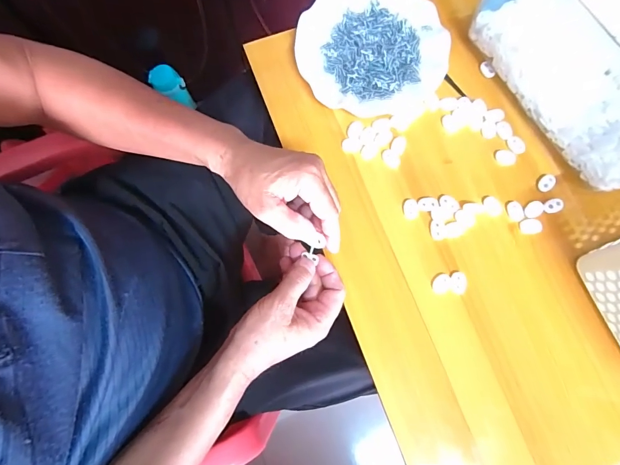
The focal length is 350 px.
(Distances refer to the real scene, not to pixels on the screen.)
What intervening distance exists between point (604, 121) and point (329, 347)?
16.15 inches

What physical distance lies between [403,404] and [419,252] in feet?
0.540

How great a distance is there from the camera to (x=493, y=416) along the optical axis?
363 mm

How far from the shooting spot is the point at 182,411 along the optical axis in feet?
1.040

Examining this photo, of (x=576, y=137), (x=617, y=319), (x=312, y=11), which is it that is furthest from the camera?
(x=312, y=11)

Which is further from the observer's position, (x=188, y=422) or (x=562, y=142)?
(x=562, y=142)

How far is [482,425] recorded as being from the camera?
362 millimetres

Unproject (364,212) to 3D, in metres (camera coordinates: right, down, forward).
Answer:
(0.064, -0.024, 0.413)

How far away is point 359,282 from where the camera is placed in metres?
0.397

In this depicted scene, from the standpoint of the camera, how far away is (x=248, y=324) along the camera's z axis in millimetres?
320

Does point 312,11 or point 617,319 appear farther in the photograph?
point 312,11

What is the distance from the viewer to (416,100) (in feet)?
1.403

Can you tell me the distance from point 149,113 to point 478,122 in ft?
1.223

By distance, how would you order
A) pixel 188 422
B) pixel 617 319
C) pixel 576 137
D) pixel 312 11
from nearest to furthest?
pixel 188 422, pixel 617 319, pixel 576 137, pixel 312 11

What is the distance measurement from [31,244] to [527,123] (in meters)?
0.518

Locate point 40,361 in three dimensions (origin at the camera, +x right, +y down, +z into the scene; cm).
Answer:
(-17.8, 8.5, 23.0)

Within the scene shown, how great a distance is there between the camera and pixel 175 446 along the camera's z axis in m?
0.300

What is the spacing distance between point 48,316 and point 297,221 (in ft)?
0.668

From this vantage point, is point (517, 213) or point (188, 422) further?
point (517, 213)

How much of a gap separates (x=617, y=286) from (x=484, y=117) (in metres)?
0.229

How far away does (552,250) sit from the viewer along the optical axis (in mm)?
397

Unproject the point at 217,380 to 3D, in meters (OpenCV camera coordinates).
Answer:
(-0.082, 0.131, 0.310)

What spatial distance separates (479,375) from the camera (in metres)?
0.374
